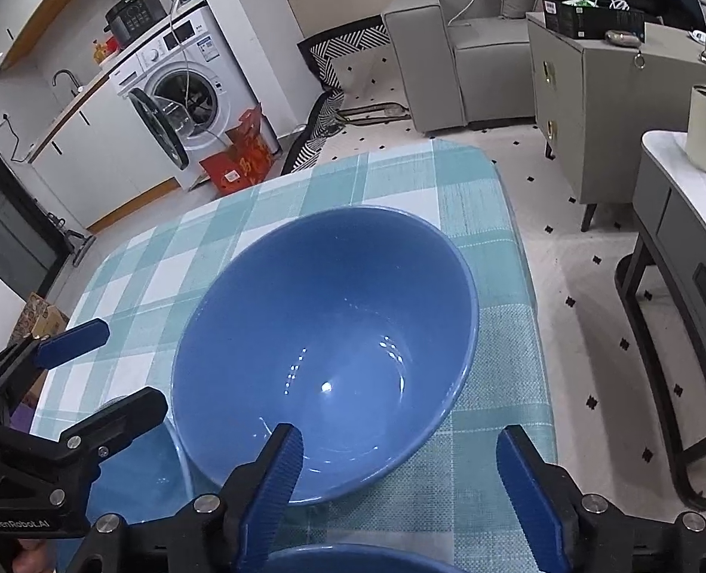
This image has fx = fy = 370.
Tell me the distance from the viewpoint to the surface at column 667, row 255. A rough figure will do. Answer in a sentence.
The estimated depth of the surface at column 667, row 255 from the camera is 42 cm.
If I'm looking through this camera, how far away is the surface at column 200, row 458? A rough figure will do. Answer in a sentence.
Measured from the camera, the surface at column 200, row 458 is 15 cm away.
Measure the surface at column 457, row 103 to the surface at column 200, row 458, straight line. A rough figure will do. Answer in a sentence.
The direct distance between the surface at column 457, row 103 and the surface at column 200, row 458 works out to 132 cm.
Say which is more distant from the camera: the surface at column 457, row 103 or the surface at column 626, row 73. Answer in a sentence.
From the camera's viewpoint, the farther of the surface at column 457, row 103 and the surface at column 626, row 73 is the surface at column 457, row 103.
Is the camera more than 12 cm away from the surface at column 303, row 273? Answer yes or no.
Yes
